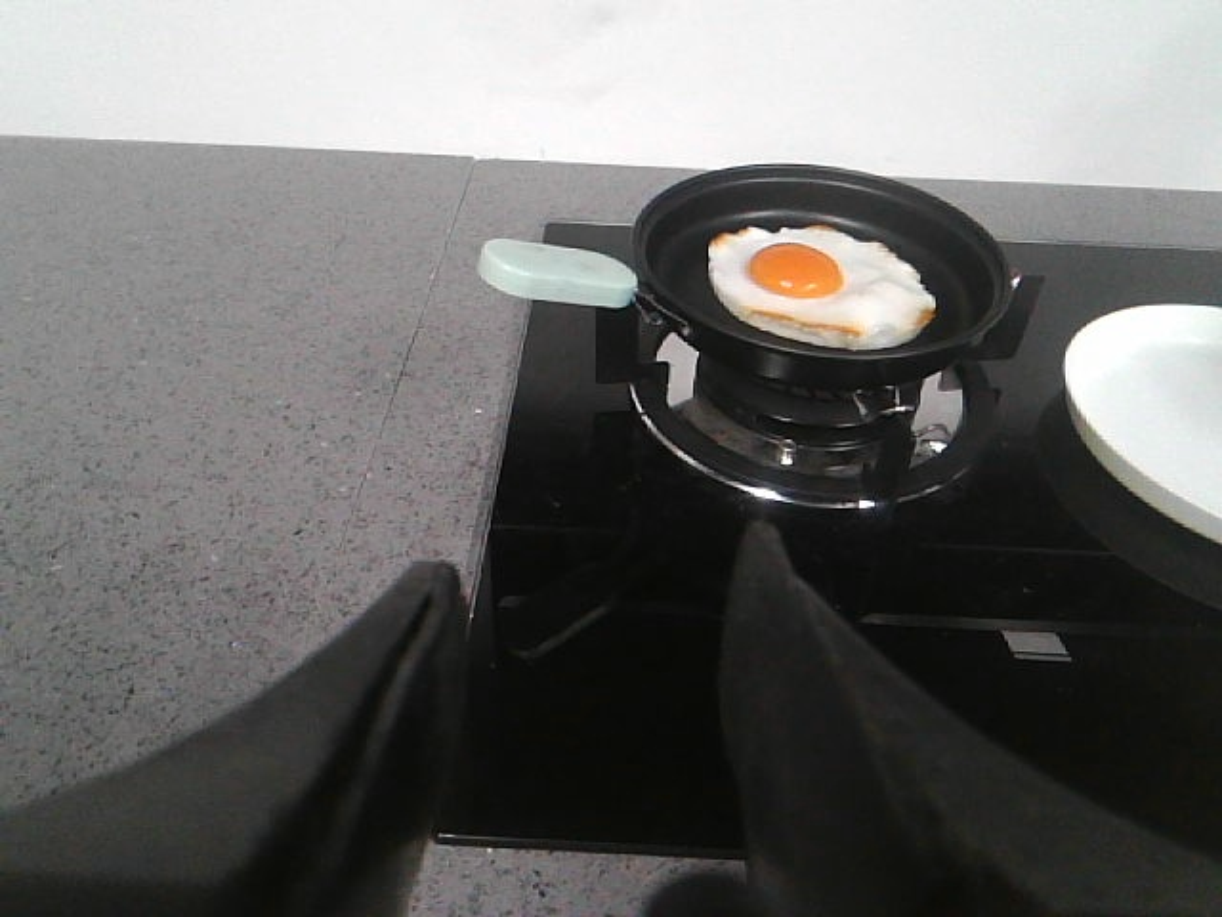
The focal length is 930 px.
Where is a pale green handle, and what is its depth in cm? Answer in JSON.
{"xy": [556, 274], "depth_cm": 34.1}
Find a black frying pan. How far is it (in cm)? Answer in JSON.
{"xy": [671, 245], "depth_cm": 44.1}
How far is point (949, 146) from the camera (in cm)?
68.1
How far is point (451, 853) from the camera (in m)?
0.294
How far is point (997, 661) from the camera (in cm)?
35.1
